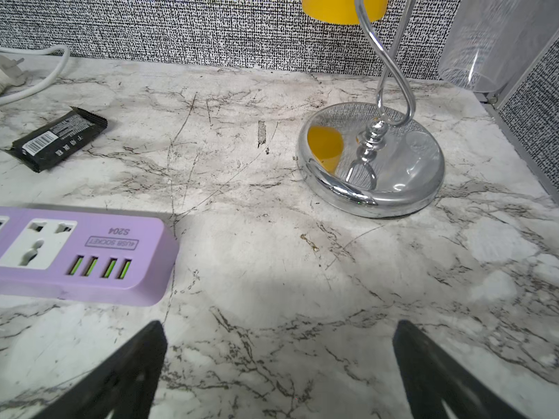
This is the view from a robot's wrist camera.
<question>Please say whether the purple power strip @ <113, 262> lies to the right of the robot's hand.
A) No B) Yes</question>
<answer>A</answer>
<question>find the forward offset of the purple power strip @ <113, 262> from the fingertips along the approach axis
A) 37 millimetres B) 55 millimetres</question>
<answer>B</answer>
